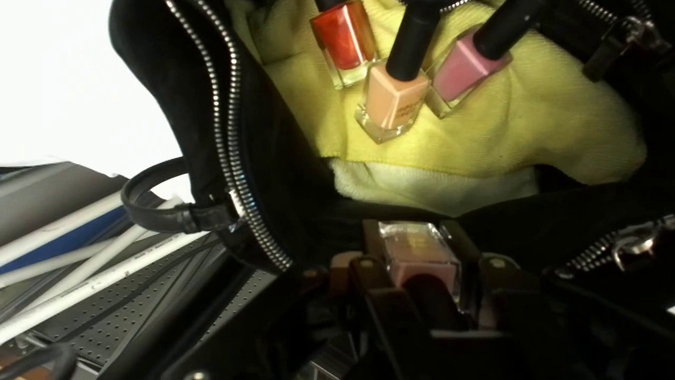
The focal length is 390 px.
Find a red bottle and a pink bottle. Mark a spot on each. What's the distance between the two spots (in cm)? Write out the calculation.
Red bottle: pixel (340, 27), depth ≈ 21.7 cm
Pink bottle: pixel (474, 57), depth ≈ 19.3 cm
Offset across the image ≈ 7.1 cm
Depth offset = 21.7 - 19.3 = 2.4 cm
Total distance = √(offset across the image² + depth offset²) = √(7.1² + 2.4²) = 7.5 cm
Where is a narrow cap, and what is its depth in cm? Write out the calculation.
Location: (420, 20)
Opposite edges: (396, 35), (427, 47)
Size in pixels = √((427 - 396)² + (47 - 35)²) = 33 px
Real size ≈ 1.7 cm
Distance = focal length × real size / size in pixels = 390 × 1.7 / 33 = 20.1 cm
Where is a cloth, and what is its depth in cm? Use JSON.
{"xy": [540, 116], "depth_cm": 21.9}
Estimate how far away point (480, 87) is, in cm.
21.8
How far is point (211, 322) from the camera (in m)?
0.10
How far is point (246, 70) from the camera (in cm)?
16.5
